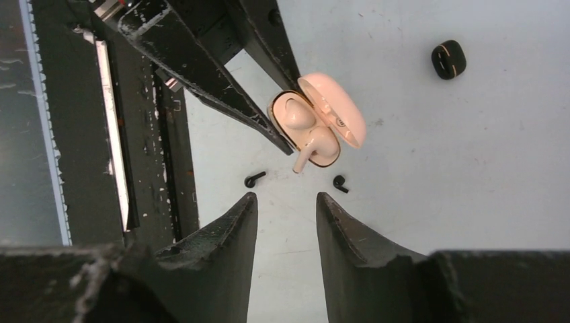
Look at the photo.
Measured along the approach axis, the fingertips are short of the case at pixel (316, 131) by 0.039 m.
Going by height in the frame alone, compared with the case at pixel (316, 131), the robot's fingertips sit lower.
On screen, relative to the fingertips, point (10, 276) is lower.
